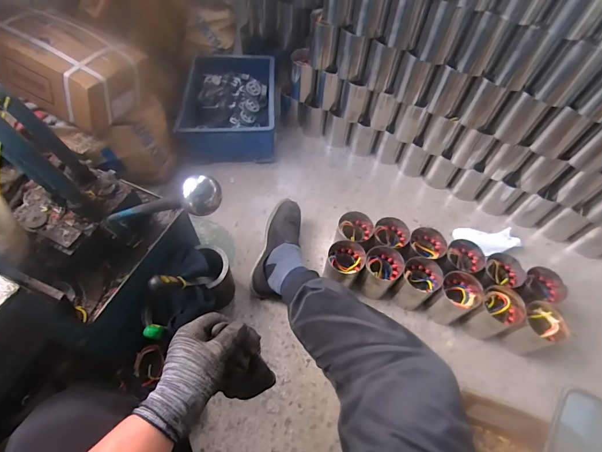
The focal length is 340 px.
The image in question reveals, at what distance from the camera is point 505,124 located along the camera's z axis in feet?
2.779

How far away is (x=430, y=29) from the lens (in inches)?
30.39

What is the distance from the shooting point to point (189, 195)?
22.7 cm

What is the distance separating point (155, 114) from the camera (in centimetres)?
97.0

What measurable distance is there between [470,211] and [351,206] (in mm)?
387

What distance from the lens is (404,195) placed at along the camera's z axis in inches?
43.98

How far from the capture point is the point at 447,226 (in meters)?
1.020

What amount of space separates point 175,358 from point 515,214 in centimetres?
103.2

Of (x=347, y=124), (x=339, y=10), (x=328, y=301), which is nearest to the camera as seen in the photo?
(x=328, y=301)

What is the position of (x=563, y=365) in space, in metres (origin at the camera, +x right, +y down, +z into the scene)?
(0.614, 0.327, 0.814)

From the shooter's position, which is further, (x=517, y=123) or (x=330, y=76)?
(x=330, y=76)

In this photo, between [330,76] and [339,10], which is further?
[330,76]

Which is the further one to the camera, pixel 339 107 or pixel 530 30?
pixel 339 107

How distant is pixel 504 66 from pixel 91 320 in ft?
3.198

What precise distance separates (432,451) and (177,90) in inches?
43.59

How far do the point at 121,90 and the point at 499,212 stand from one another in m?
1.118

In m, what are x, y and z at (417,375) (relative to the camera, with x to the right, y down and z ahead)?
(0.156, 0.200, 0.460)

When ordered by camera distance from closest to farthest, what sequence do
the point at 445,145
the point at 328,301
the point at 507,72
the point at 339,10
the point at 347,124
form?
the point at 328,301 → the point at 507,72 → the point at 339,10 → the point at 445,145 → the point at 347,124

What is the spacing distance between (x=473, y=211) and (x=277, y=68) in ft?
2.793

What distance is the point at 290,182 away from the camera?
108.8 cm

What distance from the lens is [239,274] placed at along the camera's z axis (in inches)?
36.34

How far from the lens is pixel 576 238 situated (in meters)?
0.982

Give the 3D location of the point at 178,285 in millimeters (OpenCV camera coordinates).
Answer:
(-233, 113, 638)
